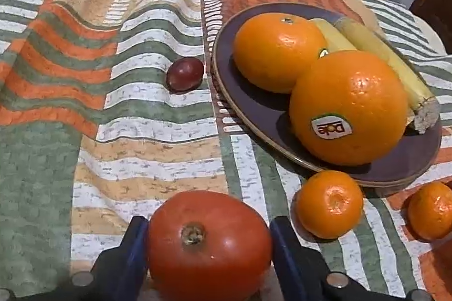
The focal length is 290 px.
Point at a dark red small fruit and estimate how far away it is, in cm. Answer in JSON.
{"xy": [183, 74], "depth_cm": 17.9}
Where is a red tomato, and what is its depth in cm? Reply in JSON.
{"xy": [210, 250], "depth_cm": 9.5}
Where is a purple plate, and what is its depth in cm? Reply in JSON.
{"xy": [397, 161], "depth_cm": 17.3}
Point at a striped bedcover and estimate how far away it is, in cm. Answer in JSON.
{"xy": [20, 128], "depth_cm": 14.1}
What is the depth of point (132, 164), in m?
0.15
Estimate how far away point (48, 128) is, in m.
0.15
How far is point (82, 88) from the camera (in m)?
0.18
